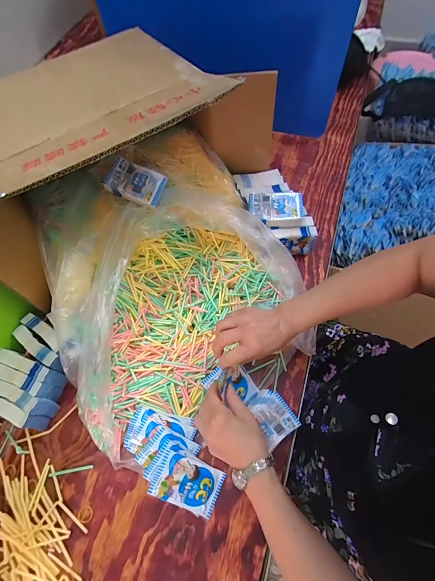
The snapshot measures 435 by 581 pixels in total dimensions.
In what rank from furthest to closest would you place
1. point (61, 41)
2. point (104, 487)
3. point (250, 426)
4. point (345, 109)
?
point (61, 41) > point (345, 109) > point (104, 487) > point (250, 426)

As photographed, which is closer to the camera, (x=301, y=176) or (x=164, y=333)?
(x=164, y=333)

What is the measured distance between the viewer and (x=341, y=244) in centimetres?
72.7

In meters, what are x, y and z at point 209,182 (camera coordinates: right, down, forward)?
(-0.018, -0.229, 0.584)

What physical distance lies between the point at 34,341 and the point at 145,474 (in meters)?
0.294

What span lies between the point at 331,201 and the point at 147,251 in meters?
0.458

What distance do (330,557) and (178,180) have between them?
0.637 meters

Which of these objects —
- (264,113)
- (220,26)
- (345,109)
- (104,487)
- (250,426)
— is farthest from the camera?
(345,109)

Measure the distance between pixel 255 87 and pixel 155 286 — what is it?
40.7 cm

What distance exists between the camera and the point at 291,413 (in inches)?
17.47

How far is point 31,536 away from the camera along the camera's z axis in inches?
16.18

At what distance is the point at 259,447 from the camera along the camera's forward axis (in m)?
0.356

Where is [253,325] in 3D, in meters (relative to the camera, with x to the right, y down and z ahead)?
(0.052, 0.050, 0.398)

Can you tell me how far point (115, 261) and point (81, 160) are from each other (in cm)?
16.4

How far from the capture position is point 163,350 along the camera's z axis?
50.3 centimetres

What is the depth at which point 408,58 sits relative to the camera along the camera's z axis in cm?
137.2

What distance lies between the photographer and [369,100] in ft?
2.897

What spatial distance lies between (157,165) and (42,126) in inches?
8.15

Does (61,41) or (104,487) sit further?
(61,41)

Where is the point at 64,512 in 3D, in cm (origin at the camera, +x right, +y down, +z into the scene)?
(-23.8, 34.5, 42.8)

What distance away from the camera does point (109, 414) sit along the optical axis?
0.447 meters

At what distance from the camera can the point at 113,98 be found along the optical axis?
0.454 metres

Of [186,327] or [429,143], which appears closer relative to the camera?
[186,327]
